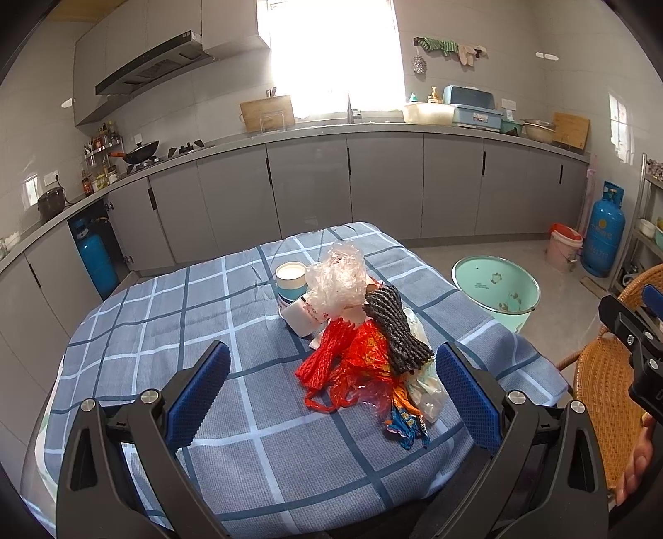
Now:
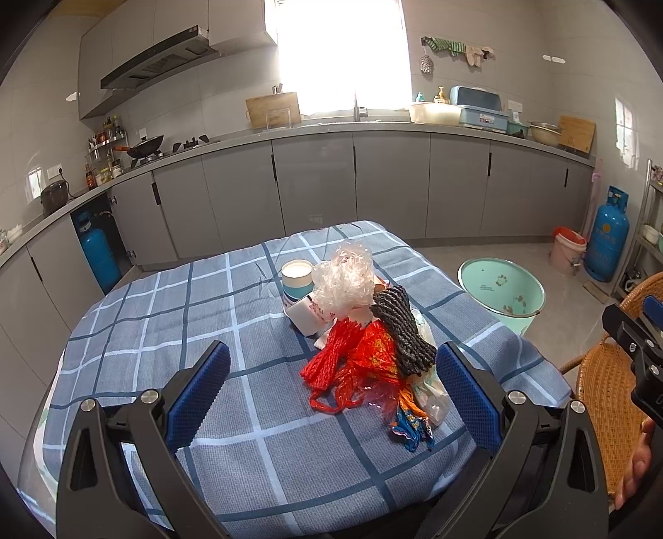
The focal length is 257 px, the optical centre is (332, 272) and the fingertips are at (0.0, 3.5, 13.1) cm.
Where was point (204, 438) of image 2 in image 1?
[202, 439]
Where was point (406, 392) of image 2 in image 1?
[400, 390]
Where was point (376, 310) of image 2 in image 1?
[369, 310]
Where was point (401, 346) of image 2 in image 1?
[393, 344]
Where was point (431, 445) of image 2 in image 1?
[426, 442]
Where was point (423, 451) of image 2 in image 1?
[419, 448]
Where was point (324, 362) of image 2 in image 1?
[318, 362]
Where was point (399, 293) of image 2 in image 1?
[391, 292]
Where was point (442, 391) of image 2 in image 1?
[436, 388]
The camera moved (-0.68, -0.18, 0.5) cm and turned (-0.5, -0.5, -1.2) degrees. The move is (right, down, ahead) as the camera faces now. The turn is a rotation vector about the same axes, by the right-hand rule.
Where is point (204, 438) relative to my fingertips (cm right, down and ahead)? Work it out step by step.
Match in image 1: (202, 439)
Lens distortion: too large to triangulate
Estimated depth ≈ 24.4 cm
Right of the camera ≈ -16.1 cm
Down from the camera ≈ 21.1 cm
Offset = (right, down, depth) − fingertips = (-16.1, 21.1, 24.4) − (0.0, 3.5, 13.1) = (-16.1, 17.6, 11.3) cm
Between the fingers? no
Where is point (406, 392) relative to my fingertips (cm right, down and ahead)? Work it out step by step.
Match in image 1: (400, 390)
Lens distortion: too large to triangulate
Estimated depth ≈ 25.3 cm
Right of the camera ≈ 8.3 cm
Down from the camera ≈ 13.3 cm
Offset = (right, down, depth) − fingertips = (8.3, 13.3, 25.3) − (0.0, 3.5, 13.1) = (8.3, 9.8, 12.2) cm
Between the fingers? no
